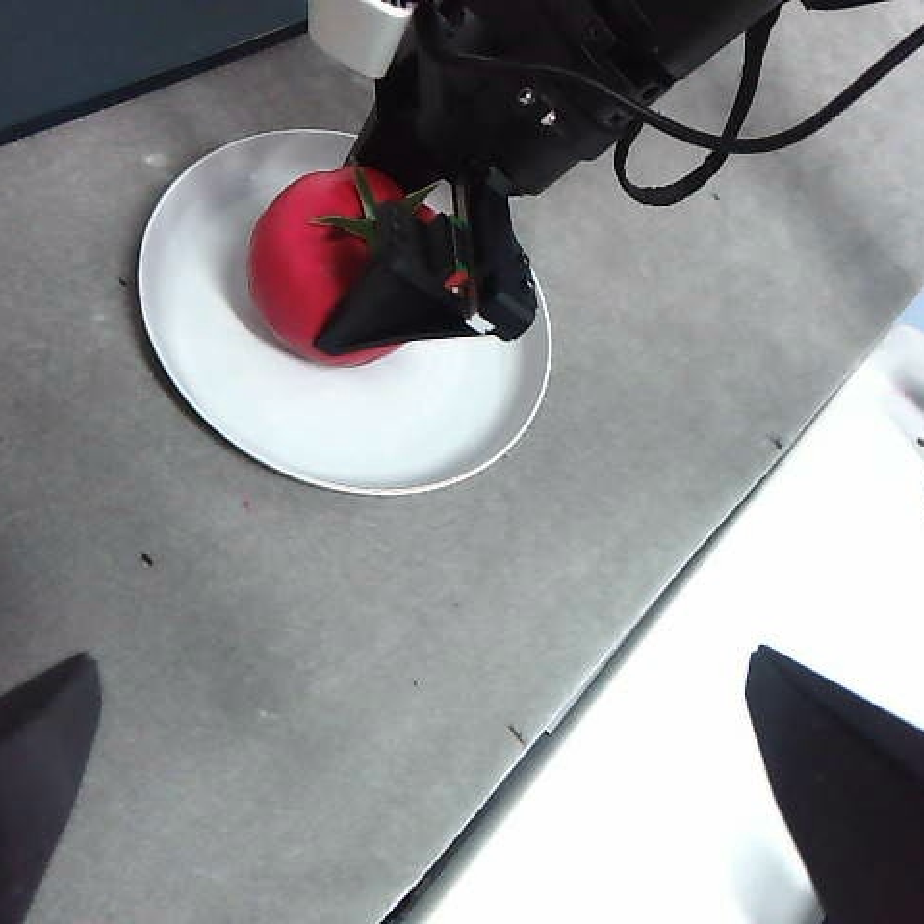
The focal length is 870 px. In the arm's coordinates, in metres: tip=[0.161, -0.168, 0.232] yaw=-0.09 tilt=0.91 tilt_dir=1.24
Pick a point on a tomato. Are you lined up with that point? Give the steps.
Tomato: at (301, 260)
Where the gripper would land if lowered straight down: (255, 844)
Offset right in the image ≈ -0.009 m, after correcting for the viewing angle (in raw pixels, the point is right of the landing spot)
Offset up in the image ≈ 0.197 m
Image right, in the arm's axes = (cos(yaw), sin(yaw)) = (cos(-0.09), sin(-0.09)) = (0.996, -0.090)
Image up, in the arm's axes = (-sin(yaw), cos(yaw)) = (0.090, 0.996)
Move = offset right × image right + offset up × image up = -0.009 × (0.996, -0.090) + 0.197 × (0.090, 0.996) = (0.009, 0.197) m
New position = tip + move = (0.161, -0.168) + (0.009, 0.197) = (0.170, 0.029) m
Length of the move = √(0.009² + 0.197²) = 0.197 m
Lined up (within 0.02 m)? 0.197 ≥ 0.02, so no
